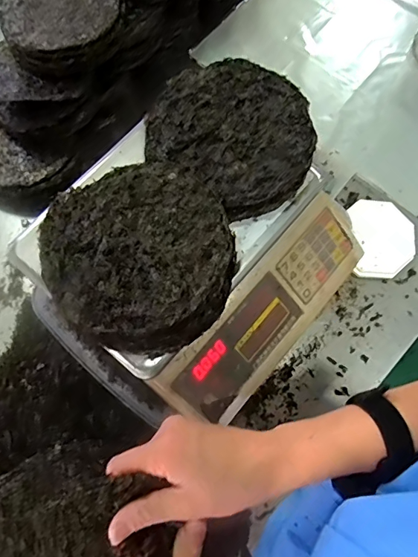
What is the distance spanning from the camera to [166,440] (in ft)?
1.023

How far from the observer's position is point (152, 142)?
1.761 feet

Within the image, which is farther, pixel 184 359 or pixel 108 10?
pixel 108 10

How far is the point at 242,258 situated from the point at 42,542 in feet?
1.158

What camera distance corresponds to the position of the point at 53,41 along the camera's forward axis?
0.722 meters

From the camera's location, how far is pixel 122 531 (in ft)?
1.001

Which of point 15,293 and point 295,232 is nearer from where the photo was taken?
point 295,232

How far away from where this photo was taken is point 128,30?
2.544 ft

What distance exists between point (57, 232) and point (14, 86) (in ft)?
1.341

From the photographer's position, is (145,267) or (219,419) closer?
(145,267)

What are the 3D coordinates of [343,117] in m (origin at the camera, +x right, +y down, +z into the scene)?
(0.249, -0.299, 0.828)

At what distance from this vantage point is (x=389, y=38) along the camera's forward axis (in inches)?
37.44

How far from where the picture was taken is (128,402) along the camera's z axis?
59.3cm

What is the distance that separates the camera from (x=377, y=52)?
3.158 feet

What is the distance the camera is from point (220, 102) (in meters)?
0.547

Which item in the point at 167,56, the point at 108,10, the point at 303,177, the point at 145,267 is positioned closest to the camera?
the point at 145,267

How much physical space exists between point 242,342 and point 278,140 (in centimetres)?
24.4

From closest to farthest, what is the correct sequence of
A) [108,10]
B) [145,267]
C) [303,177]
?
1. [145,267]
2. [303,177]
3. [108,10]

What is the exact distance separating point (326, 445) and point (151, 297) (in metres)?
0.221

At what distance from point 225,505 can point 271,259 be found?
0.300 meters

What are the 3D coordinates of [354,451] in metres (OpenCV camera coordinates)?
(0.104, 0.124, 0.318)

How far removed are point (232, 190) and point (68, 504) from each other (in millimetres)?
376

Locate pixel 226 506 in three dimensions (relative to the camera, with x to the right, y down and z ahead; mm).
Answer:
(12, 160, 312)
